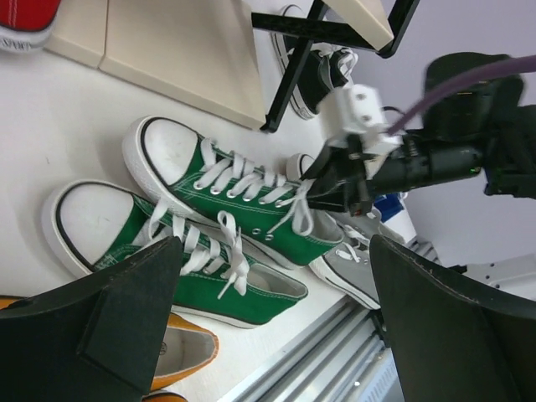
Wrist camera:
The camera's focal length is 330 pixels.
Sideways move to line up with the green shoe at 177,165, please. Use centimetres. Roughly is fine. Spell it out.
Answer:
nine centimetres to the left
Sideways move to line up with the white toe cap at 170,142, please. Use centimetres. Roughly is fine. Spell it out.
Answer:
ten centimetres to the left
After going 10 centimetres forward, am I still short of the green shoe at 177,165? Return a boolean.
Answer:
true
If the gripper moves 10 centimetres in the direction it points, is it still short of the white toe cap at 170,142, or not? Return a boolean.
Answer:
true
